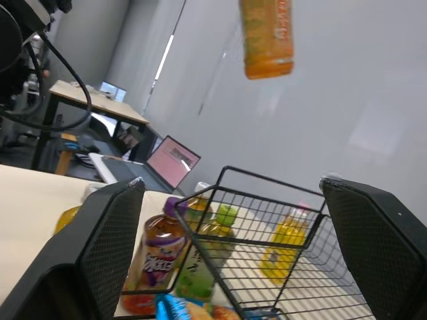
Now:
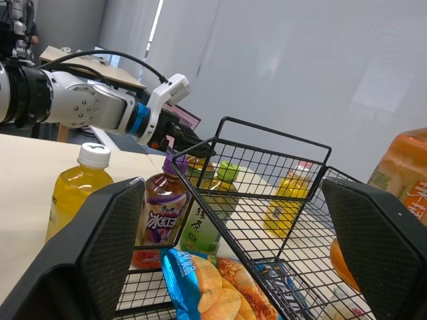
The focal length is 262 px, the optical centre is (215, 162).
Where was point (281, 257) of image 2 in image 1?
[277, 306]
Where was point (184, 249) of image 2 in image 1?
[179, 295]
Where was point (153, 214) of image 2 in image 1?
[150, 256]
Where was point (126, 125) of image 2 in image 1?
moved
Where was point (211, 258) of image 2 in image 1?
[207, 306]
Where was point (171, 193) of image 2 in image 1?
[169, 235]
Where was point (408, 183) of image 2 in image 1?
hidden
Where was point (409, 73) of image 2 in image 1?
[400, 123]
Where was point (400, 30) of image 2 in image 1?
[390, 84]
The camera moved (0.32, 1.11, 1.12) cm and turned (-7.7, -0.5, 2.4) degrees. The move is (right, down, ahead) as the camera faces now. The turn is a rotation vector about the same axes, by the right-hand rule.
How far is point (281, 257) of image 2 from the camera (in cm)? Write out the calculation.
Same point in image 1: (277, 306)
Lens distortion: small
With the camera's turn undone = (277, 306) rotated by (7.7, 0.5, -2.4) degrees = (281, 261)
Parallax in y = 261 - 257 = 4 px, too small to triangulate
Estimated depth ≈ 46.8 cm
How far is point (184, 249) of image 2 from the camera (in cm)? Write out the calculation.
Same point in image 1: (179, 295)
Lens distortion: small
With the camera's turn undone = (179, 295) rotated by (7.7, 0.5, -2.4) degrees = (188, 254)
Parallax in y = 254 - 249 = 5 px, too small to triangulate
Estimated depth ≈ 38.3 cm
